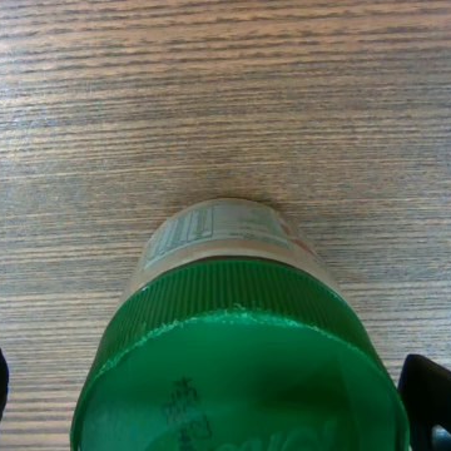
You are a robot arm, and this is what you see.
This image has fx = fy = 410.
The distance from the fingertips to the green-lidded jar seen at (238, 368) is 2.4 centimetres.
